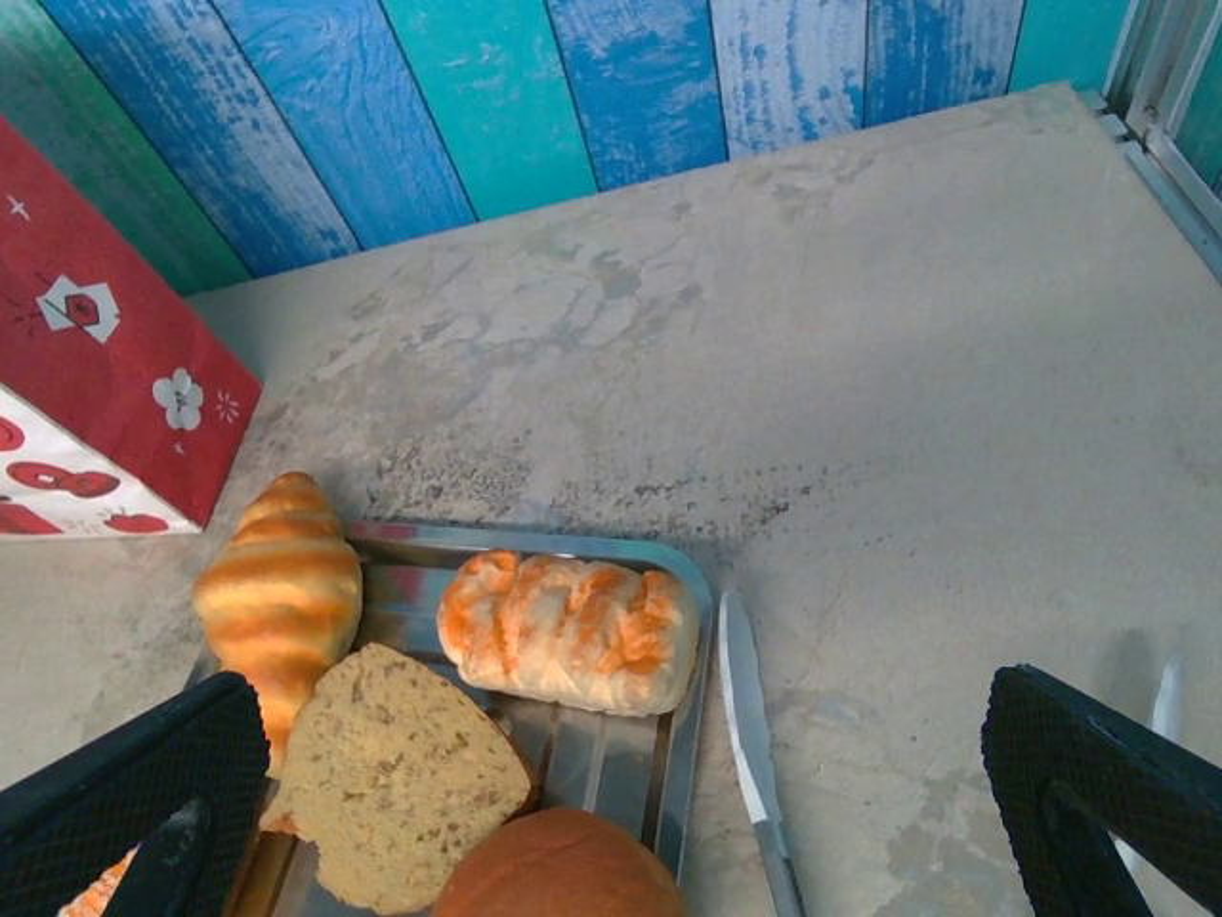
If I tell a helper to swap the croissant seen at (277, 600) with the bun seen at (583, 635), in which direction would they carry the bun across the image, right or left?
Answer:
Left
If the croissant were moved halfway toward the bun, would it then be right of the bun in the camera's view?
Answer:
No
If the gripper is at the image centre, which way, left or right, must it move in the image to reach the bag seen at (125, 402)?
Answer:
Left
